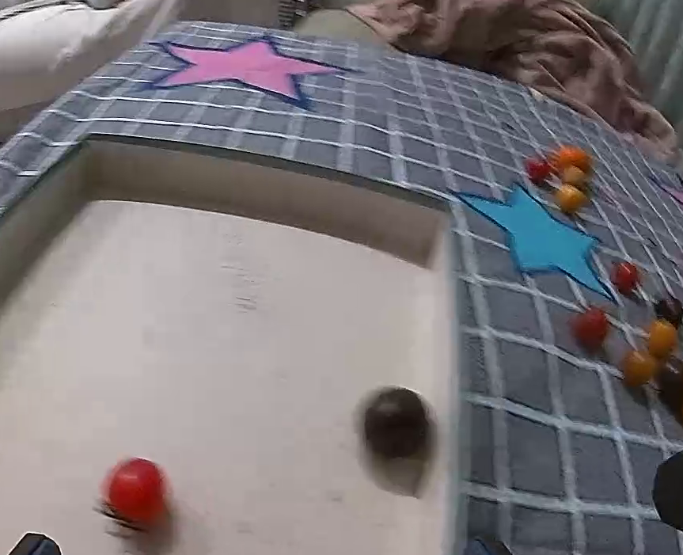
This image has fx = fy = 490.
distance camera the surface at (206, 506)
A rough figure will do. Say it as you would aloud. Six inches.
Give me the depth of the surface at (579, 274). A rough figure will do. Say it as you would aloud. Twelve inches.
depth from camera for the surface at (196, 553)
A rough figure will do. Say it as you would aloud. Five inches.
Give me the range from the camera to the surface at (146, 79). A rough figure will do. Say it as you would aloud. Sixteen inches.
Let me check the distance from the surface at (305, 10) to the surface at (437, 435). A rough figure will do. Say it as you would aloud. Forty-three inches.
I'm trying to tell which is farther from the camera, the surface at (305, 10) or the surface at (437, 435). The surface at (305, 10).
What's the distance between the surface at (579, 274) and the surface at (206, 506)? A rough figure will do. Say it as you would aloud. Eleven inches.
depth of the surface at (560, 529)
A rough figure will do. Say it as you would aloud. Seven inches.
